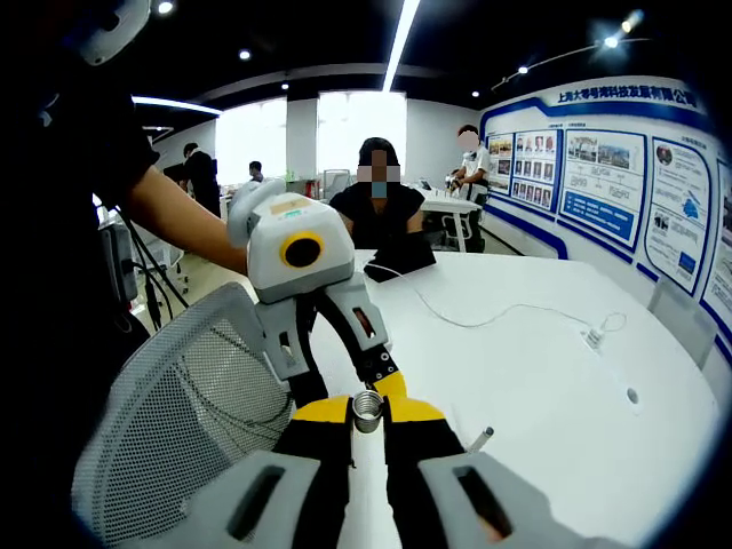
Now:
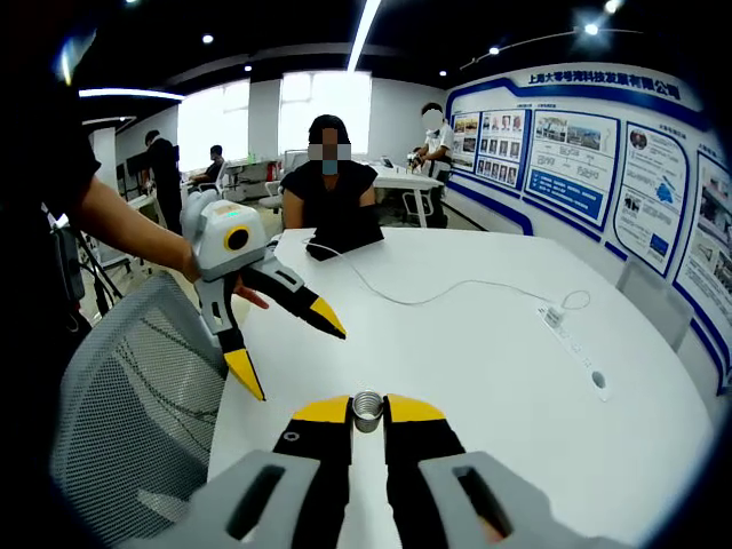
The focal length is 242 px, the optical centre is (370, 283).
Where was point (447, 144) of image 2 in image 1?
[484, 167]
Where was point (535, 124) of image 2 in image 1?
[567, 144]
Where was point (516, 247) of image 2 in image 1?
[558, 272]
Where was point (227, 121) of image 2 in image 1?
[264, 138]
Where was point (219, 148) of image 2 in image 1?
[257, 164]
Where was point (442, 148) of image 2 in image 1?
[479, 170]
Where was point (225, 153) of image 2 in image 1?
[264, 170]
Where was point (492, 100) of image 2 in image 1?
[524, 120]
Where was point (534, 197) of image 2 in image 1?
[569, 219]
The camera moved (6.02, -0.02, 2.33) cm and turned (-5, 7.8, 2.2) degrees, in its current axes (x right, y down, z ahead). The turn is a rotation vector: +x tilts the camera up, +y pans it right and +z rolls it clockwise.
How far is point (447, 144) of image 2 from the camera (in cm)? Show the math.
In image 1: (484, 167)
Lens distortion: too large to triangulate
Depth by eye: about 216.8 cm
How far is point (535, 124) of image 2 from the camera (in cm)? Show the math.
In image 1: (567, 144)
Lens distortion: too large to triangulate
Depth by eye: about 179.2 cm
